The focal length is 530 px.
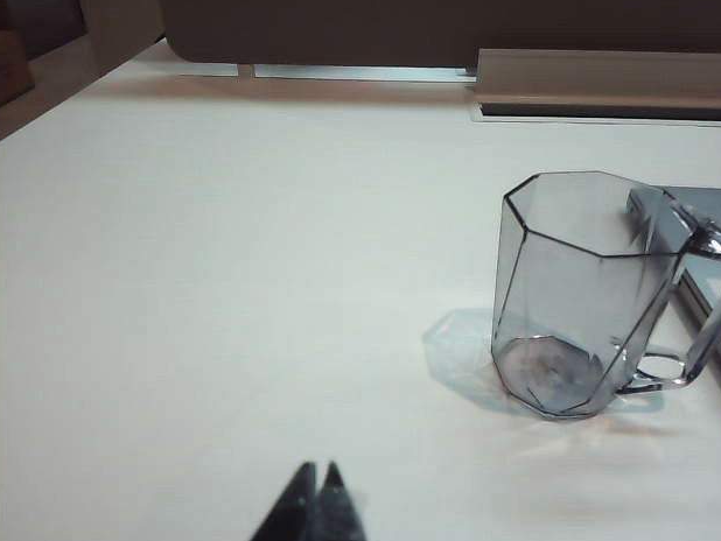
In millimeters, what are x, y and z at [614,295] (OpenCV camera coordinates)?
(106, 10, 220)

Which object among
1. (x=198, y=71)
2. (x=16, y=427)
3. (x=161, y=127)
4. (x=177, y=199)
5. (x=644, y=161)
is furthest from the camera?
(x=198, y=71)

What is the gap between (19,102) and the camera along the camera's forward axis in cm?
280.9

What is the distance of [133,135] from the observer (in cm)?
60.2

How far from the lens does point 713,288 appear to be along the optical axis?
32.0 centimetres

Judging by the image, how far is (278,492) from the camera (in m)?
0.238

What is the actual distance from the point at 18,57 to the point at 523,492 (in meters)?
3.561

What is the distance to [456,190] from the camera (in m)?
0.482

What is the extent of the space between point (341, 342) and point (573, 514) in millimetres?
151

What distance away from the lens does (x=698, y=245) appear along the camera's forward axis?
0.215m

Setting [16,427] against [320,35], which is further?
[320,35]

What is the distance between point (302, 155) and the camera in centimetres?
55.3

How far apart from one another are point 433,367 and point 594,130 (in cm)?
43.5

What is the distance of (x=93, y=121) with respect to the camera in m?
0.639

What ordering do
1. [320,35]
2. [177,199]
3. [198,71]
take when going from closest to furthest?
1. [177,199]
2. [320,35]
3. [198,71]

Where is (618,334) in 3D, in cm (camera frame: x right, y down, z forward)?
(11.5, 2.8, 23.3)

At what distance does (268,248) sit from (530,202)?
8.51 inches

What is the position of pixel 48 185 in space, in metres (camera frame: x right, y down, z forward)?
(-0.288, -0.078, 0.498)

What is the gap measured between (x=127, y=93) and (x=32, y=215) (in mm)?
341

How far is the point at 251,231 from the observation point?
16.81 inches

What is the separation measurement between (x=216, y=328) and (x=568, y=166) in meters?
0.380

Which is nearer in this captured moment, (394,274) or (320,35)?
(394,274)

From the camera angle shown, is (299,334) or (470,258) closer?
(299,334)
